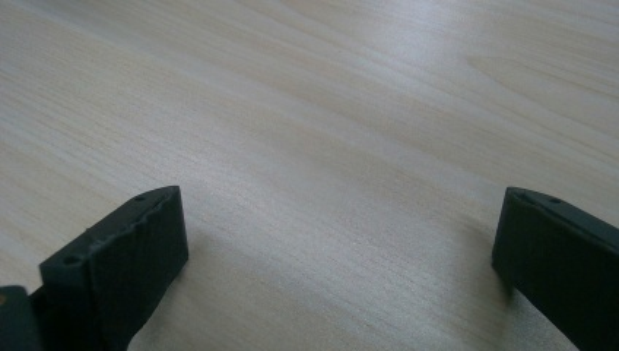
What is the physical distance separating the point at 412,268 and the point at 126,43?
14.6 cm

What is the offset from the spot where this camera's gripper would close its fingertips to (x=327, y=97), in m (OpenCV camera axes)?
(-0.002, -0.037, 0.012)

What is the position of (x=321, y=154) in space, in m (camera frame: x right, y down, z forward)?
(0.005, -0.007, 0.112)

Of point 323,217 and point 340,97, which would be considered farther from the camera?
point 340,97

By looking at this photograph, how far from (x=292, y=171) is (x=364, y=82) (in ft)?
0.160

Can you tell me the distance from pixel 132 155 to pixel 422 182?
102 mm

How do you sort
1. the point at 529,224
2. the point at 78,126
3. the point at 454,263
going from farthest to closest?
the point at 78,126
the point at 454,263
the point at 529,224

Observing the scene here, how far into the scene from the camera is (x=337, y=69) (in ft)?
0.428

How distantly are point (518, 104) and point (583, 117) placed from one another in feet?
0.078

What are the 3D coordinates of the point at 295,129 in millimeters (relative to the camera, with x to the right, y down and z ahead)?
(-5, -17, 117)

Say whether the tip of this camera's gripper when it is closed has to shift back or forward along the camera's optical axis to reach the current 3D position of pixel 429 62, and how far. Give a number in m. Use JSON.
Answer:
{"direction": "forward", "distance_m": 0.020}

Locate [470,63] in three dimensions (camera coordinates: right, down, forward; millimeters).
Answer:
(68, -47, 132)

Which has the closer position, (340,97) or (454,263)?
(454,263)

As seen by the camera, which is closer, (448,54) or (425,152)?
(425,152)

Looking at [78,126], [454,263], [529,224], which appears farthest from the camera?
[78,126]

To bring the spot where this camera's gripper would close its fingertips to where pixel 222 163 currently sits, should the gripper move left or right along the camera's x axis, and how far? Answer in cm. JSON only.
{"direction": "left", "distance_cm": 3.9}

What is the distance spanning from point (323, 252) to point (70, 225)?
0.267ft

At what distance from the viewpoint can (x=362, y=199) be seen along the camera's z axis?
0.105 m

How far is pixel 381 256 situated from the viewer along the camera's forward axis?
9.7cm

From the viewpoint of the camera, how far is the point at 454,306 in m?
0.091

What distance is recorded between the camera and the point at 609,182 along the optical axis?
10.8cm

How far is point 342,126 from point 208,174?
0.167ft

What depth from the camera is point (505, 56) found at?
0.134m

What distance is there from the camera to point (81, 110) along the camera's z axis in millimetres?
121

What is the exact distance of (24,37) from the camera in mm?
139

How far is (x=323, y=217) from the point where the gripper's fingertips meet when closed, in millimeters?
13

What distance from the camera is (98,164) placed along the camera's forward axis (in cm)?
11.1
